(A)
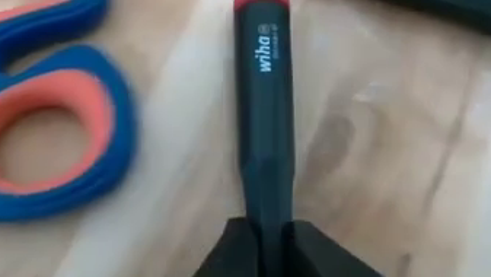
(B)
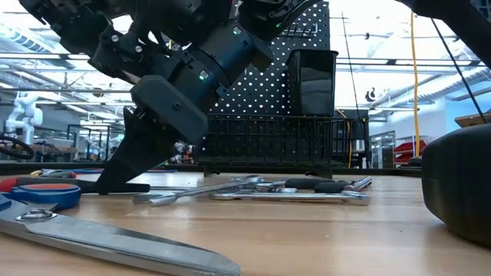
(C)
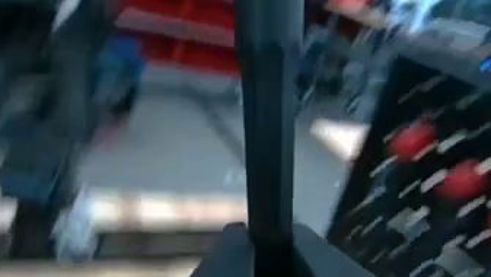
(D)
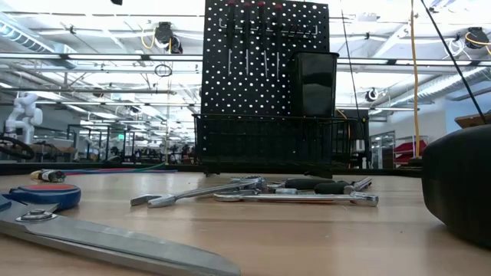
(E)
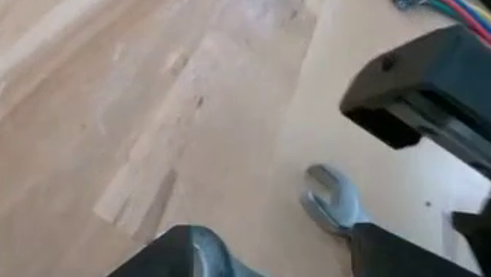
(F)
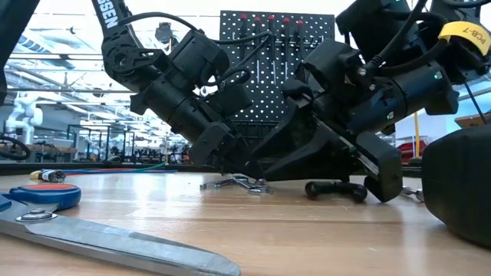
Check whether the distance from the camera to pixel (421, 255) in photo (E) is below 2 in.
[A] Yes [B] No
B
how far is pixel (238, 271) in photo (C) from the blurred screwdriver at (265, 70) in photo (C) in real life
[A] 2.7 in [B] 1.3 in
B
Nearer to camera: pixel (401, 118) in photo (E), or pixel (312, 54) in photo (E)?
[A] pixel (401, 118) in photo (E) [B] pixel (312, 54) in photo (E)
A
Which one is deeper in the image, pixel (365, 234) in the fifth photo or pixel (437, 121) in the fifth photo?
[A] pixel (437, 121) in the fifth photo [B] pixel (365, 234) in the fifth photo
A
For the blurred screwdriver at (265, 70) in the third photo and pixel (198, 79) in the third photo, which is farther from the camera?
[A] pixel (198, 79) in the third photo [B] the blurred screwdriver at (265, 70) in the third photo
A
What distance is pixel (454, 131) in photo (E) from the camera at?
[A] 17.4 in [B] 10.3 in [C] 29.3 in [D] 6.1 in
D
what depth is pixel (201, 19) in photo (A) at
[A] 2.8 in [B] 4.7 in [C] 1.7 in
B
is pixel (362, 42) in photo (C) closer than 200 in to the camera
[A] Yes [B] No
A
